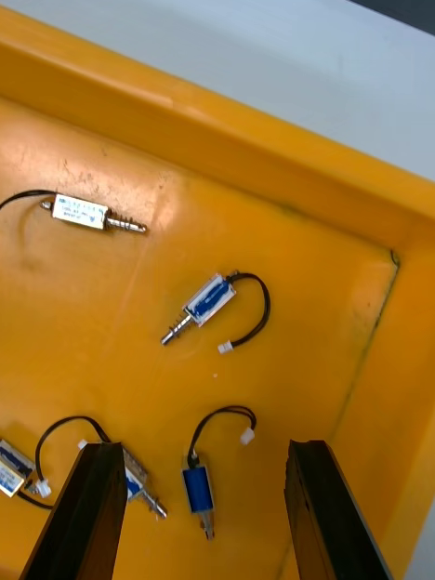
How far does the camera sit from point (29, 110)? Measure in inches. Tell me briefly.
Looks like 8.3 in.
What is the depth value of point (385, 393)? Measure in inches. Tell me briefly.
Estimated at 8.1 in.
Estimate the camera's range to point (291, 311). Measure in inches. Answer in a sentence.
That's 9.0 in.
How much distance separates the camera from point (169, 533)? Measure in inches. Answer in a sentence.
I'd estimate 9.0 in.
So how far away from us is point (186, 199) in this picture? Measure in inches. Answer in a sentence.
The camera is 8.7 in from point (186, 199).
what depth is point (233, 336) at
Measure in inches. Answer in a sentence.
I'd estimate 8.9 in.
